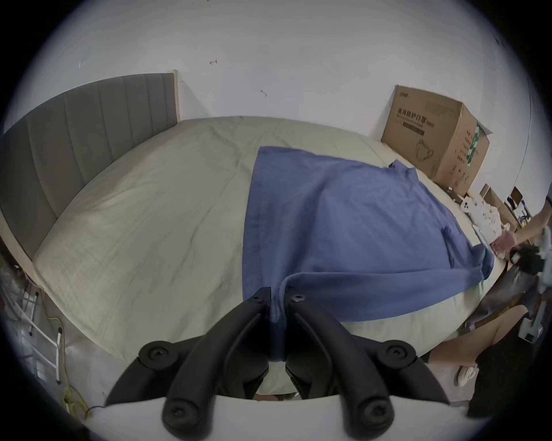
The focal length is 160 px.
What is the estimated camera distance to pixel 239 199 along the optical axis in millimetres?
274

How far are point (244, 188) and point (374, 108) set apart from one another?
4.042 feet

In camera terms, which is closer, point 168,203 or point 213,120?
point 168,203

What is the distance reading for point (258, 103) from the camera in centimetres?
88.2

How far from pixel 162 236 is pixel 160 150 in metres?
0.425

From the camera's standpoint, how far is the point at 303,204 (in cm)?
25.5

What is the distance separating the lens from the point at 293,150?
42.8 cm

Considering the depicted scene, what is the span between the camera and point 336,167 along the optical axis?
1.248ft

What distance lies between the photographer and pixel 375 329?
0.140 meters

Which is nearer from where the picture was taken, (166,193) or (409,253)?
(409,253)

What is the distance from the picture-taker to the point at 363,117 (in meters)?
0.928

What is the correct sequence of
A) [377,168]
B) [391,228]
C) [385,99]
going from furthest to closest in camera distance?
[385,99] → [377,168] → [391,228]

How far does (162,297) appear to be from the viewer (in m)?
0.140

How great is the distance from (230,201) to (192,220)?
73mm

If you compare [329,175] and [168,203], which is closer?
[168,203]

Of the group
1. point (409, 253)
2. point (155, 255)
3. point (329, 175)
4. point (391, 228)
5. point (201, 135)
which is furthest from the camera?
point (201, 135)

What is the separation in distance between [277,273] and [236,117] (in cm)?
100.0

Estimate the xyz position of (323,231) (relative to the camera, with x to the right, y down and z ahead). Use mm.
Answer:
(66, 15, 223)

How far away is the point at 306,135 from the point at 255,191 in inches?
20.48

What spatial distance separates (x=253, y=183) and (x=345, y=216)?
0.575 ft

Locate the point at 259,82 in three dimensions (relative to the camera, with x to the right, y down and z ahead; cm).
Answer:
(-10.5, -87.1, 78.4)

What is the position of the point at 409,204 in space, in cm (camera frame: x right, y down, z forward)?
(32.9, -4.0, 31.7)

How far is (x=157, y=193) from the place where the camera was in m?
0.270
